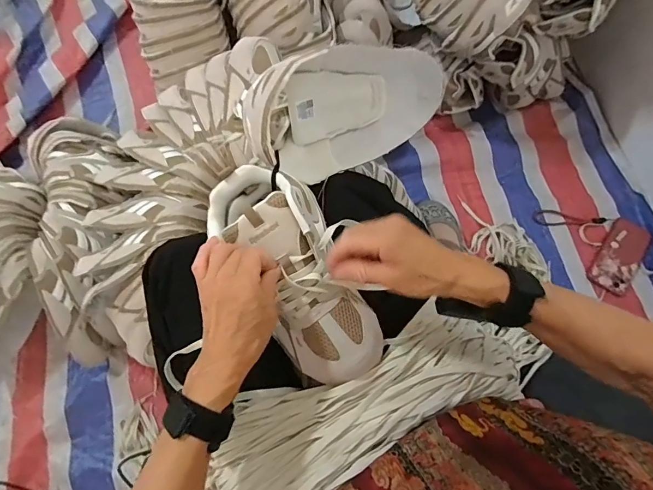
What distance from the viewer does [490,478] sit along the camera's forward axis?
10.75 inches

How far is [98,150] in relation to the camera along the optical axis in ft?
2.449

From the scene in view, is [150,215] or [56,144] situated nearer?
[150,215]

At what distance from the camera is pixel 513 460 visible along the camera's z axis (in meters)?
0.282

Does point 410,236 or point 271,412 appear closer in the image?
point 410,236

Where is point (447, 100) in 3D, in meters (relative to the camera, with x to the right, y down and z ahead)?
(0.250, -0.298, 0.806)

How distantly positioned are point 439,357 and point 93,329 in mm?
601

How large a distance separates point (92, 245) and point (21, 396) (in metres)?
0.318

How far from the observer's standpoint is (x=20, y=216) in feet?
2.349

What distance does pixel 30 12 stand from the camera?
1.018m

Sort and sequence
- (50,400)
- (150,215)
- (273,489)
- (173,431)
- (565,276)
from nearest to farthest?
(173,431) → (273,489) → (150,215) → (50,400) → (565,276)

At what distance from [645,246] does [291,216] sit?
30.86 inches

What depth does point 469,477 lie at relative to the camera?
0.285m

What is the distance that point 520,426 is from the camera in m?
0.318

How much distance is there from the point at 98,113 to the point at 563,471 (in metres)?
1.073

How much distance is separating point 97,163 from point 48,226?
0.140 meters

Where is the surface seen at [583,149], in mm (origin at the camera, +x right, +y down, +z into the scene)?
(573, -213, 871)

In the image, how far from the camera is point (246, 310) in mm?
331

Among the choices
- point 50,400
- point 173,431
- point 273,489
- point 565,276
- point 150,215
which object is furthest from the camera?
point 565,276

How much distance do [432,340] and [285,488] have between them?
8.13 inches

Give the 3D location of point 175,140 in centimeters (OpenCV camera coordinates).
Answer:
(-23.2, -16.1, 60.3)

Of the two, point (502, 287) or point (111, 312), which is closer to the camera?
point (502, 287)

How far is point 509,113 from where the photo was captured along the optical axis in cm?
89.0
